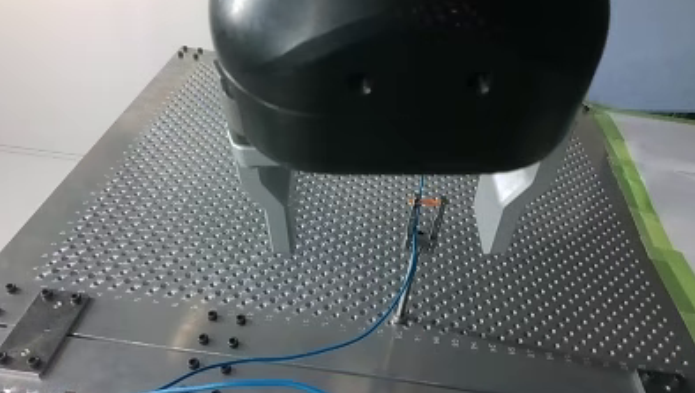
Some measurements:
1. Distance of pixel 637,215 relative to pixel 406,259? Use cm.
37.7
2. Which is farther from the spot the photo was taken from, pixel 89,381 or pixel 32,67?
pixel 32,67
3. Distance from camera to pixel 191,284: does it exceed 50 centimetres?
yes
